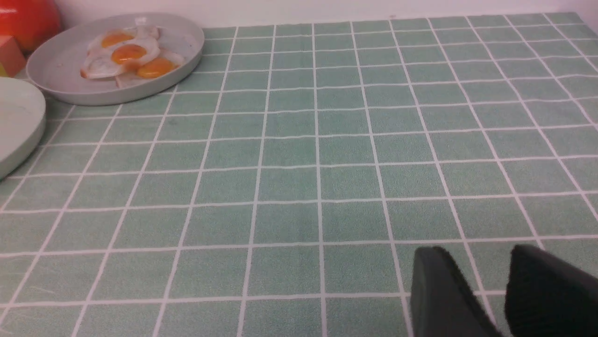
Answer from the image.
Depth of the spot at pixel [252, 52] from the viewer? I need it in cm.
~50.3 cm
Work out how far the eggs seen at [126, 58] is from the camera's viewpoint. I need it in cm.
~45.9 cm
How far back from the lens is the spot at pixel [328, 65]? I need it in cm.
~47.2 cm
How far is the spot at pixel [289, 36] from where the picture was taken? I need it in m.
~0.531 m
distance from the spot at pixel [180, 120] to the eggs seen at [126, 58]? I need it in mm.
~116 mm
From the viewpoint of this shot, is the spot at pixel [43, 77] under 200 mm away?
no
